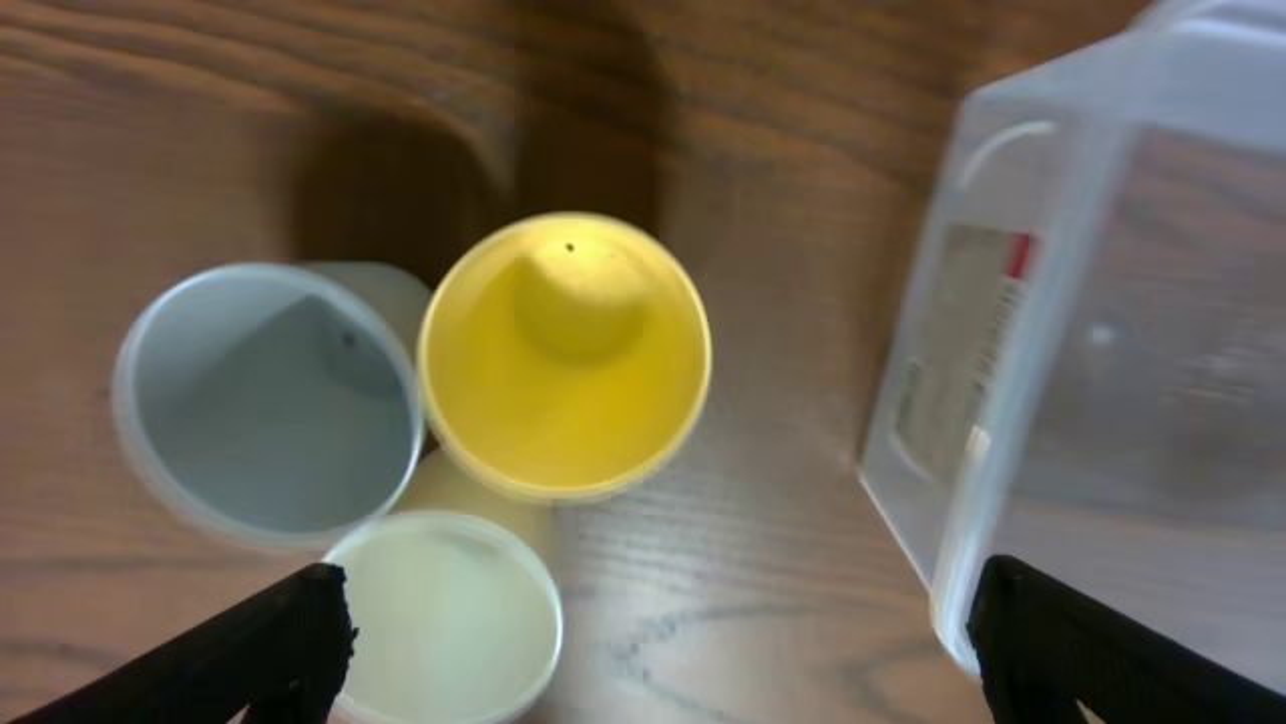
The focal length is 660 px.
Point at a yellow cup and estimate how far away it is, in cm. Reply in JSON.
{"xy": [565, 332], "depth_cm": 25.0}
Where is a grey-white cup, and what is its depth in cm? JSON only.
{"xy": [266, 399], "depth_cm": 22.3}
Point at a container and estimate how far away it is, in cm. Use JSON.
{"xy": [1074, 451], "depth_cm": 28.3}
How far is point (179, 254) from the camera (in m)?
0.237
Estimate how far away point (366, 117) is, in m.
0.229
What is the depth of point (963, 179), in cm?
24.5
